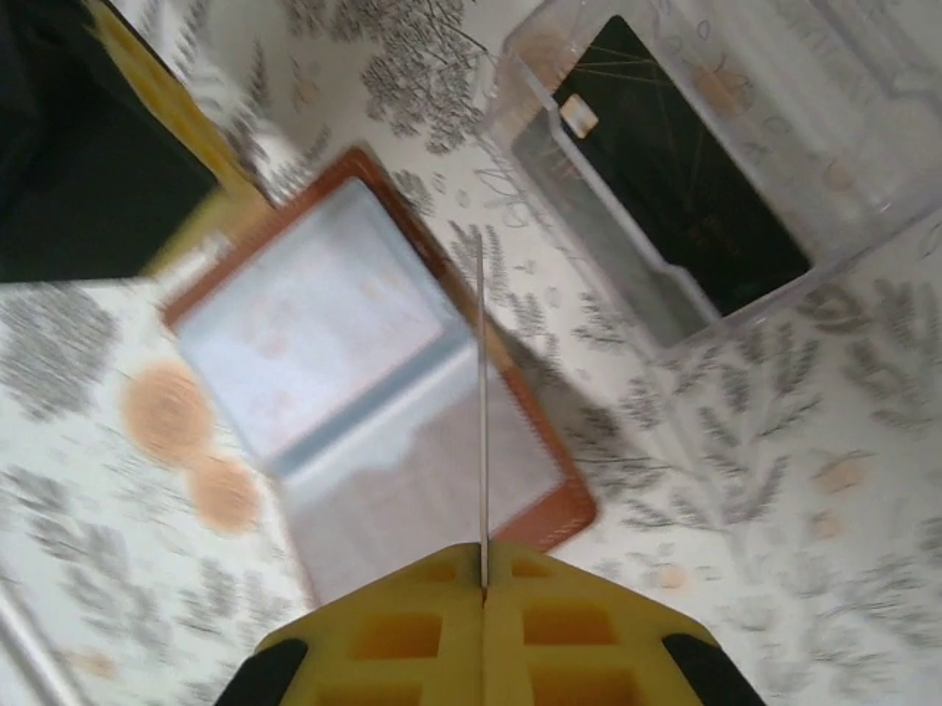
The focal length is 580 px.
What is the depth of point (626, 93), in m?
0.15
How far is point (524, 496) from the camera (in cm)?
20.1
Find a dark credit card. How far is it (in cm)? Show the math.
Pixel: (626, 113)
Opposite edges: (581, 58), (764, 294)
Size in pixels = √((764 - 581)² + (294 - 58)²) = 299 px
Physical size ≈ 8.3 cm
Distance = focal length × physical size / size in pixels = 580 × 8.3 / 299 = 16.1 cm
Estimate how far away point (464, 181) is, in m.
0.21
